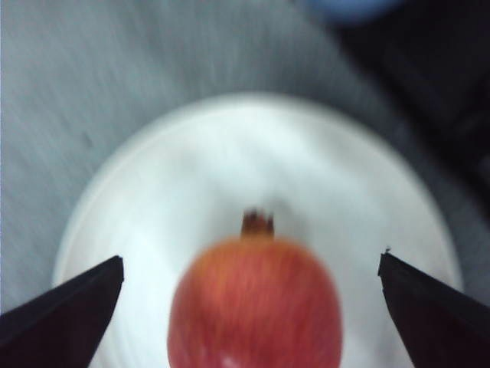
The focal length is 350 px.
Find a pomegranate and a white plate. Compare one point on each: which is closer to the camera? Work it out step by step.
Pomegranate: pixel (256, 307), depth ≈ 12.1 cm
White plate: pixel (191, 184), depth ≈ 19.7 cm
Compare the depths: 12.1 < 19.7
Answer: pomegranate
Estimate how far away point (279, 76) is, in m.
0.204
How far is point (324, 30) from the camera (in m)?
0.205
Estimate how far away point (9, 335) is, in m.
0.073
